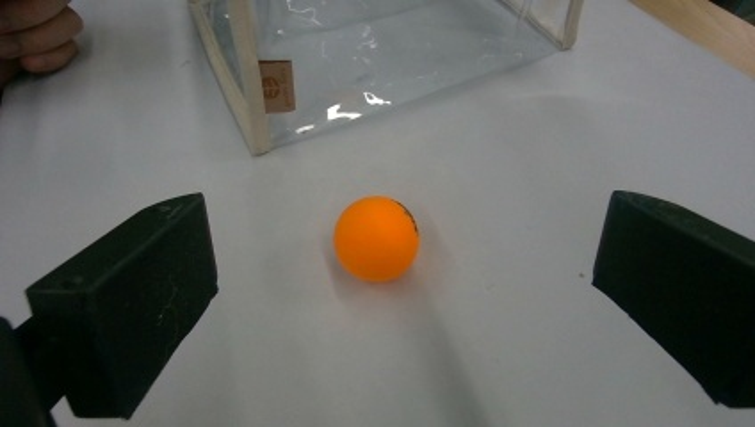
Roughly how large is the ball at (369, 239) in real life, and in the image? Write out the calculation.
Physical span ≈ 3.9 cm
Opposite edges: (333, 239), (419, 239)
Span in the image = 419 - 333 = 86 px
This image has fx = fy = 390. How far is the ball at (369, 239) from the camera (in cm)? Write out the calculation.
Depth = focal length × physical span / span in the image = 390 × 3.9 / 86 = 17.7 cm
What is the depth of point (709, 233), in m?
0.068
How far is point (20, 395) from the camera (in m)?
0.045
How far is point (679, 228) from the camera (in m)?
0.070
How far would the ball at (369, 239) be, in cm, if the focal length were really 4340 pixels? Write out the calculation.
Depth = focal length × physical span / span in the image = 4340 × 3.9 / 86 = 196.8 cm
